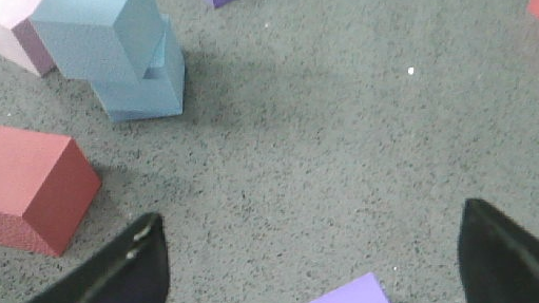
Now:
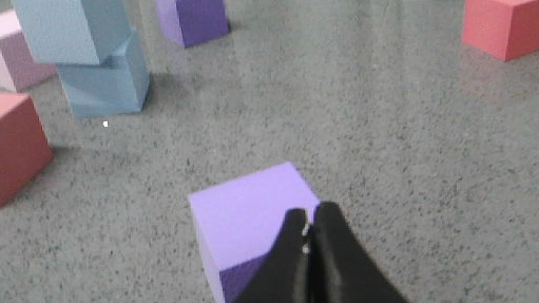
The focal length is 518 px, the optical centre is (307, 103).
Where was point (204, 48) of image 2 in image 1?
[235, 8]
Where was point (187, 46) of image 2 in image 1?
[217, 6]
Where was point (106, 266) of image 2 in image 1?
out of view
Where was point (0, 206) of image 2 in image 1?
[61, 254]
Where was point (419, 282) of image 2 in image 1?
out of view
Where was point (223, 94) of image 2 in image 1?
[266, 88]
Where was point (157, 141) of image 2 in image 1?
[207, 162]
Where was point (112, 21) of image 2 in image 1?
[146, 33]
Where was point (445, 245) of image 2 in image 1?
out of view
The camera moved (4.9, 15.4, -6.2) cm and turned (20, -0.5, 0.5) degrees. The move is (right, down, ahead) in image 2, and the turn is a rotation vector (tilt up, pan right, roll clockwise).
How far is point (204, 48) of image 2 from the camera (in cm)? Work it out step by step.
Same point in image 1: (235, 8)
Lens distortion: small
Without the rotation = (235, 8) rotated by (-20, 0.5, -0.5) degrees = (240, 191)
Parallax in y = 191 - 48 = 143 px
Pixels from centre = 191 - 103 = 88 px
Depth = (focal length × move down - pixels from centre × move ahead) / parallax = (518 × 15.4 - 88 × (-6.2)) / 143 = (7977.2 - (-545.6)) / 143 = 8522.8 / 143 = 59.6 cm
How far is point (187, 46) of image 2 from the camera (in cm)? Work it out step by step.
Same point in image 1: (217, 6)
Lens distortion: small
Without the rotation = (217, 6) rotated by (-20, 0.5, -0.5) degrees = (222, 189)
Parallax in y = 189 - 46 = 143 px
Pixels from centre = 189 - 103 = 86 px
Depth = (focal length × move down - pixels from centre × move ahead) / parallax = (518 × 15.4 - 86 × (-6.2)) / 143 = (7977.2 - (-533.2)) / 143 = 8510.4 / 143 = 59.5 cm
